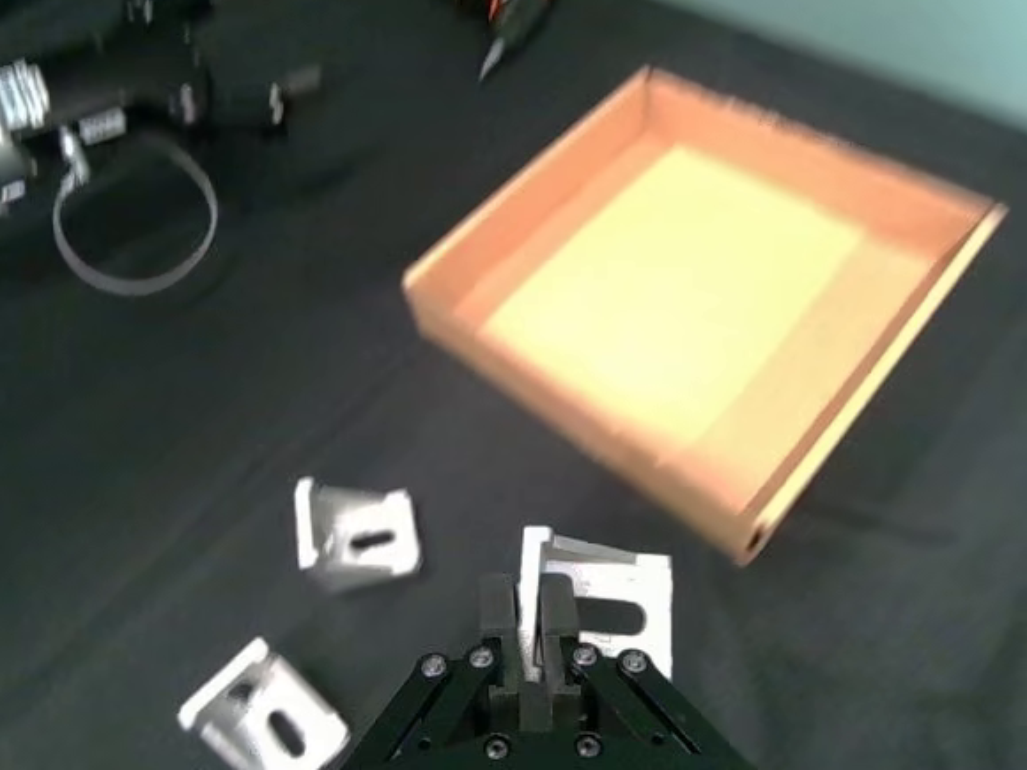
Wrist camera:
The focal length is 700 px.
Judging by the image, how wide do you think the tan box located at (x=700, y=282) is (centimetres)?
20.2 cm.
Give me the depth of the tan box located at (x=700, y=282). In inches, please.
14.5 in.
